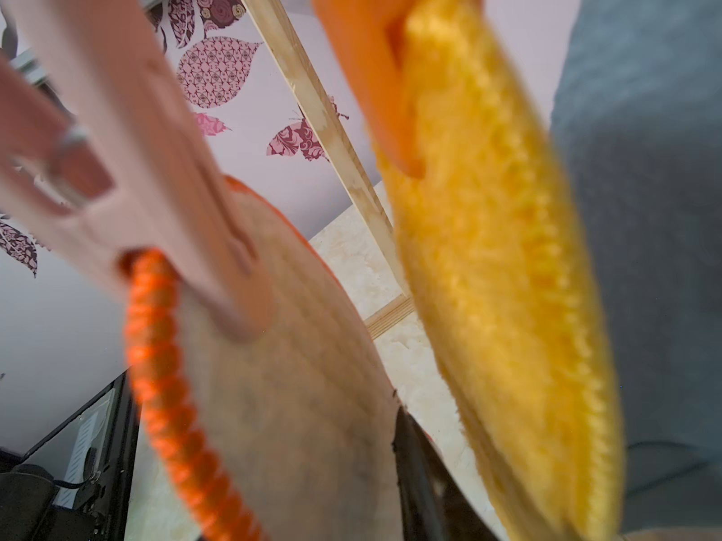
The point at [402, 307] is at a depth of 15.0 inches.
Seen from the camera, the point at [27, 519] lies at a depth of 11.6 inches.
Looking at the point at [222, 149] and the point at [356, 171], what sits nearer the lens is the point at [356, 171].
